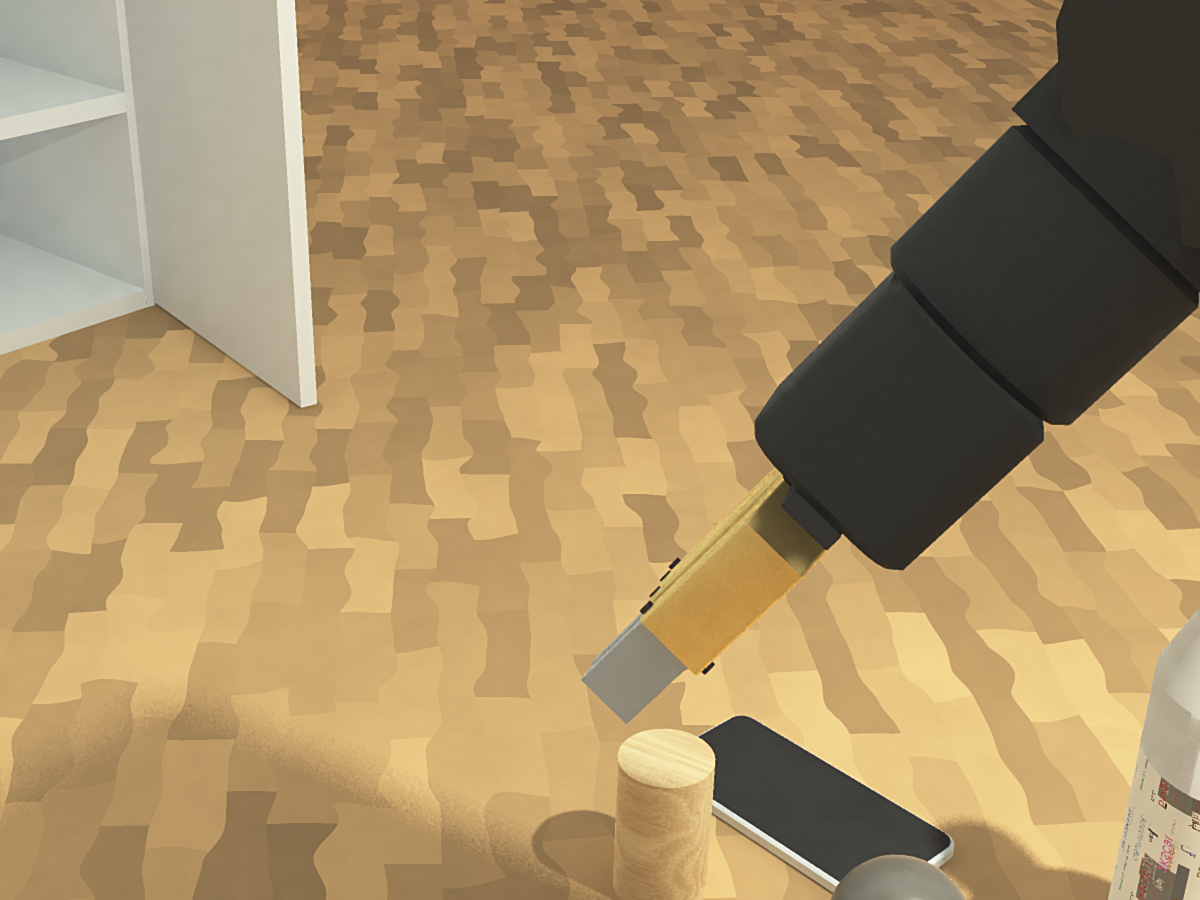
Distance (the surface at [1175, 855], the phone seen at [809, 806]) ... 24 cm
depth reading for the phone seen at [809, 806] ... 87 cm
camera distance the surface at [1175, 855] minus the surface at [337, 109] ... -147 cm
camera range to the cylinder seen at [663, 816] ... 78 cm
